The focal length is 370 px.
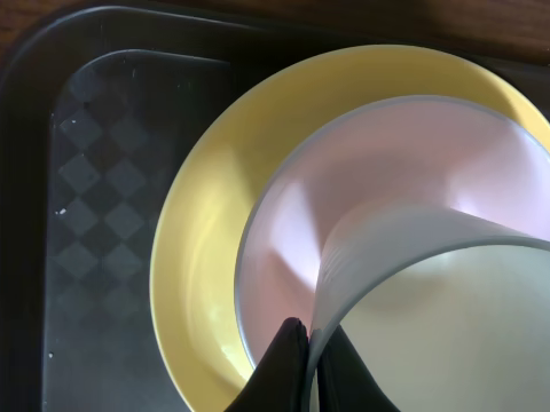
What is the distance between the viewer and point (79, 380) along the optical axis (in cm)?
16.5

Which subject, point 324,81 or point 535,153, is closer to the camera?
point 535,153

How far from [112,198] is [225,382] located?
9.0 cm

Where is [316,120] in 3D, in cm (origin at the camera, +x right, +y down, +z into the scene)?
(1.7, -3.4, 14.6)

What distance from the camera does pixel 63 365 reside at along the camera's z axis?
16.3 cm

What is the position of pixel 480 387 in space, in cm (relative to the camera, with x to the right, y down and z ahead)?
(6.1, 5.4, 10.5)

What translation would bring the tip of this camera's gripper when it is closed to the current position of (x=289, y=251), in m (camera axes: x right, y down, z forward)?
(-0.002, -0.018, 0.035)

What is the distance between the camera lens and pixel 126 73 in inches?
5.94

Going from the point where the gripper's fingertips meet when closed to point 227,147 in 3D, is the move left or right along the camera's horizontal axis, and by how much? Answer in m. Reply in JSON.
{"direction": "left", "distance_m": 0.025}

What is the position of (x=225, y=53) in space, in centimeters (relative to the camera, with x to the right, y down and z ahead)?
(-2.0, -6.1, 15.1)

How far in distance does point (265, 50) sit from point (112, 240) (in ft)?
0.327

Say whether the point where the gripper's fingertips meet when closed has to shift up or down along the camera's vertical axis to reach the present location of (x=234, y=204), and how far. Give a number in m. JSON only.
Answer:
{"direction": "up", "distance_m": 0.035}

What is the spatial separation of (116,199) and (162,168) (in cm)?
2.2

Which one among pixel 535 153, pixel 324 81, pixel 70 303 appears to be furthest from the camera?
pixel 70 303

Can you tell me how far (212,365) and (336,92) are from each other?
0.123 metres

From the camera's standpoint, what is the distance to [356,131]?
0.118 m

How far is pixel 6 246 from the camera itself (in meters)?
0.150

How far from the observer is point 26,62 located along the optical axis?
0.143m

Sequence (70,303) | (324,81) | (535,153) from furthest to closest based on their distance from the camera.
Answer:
1. (70,303)
2. (324,81)
3. (535,153)

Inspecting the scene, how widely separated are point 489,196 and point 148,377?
6.19 inches

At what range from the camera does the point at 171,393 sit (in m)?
0.168

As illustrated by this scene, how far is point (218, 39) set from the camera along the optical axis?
0.148 metres

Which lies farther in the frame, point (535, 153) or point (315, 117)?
point (315, 117)

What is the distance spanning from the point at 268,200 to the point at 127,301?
0.084 metres

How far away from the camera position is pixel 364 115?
115mm

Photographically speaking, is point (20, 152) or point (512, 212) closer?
point (512, 212)

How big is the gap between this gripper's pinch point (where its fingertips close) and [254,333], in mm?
26
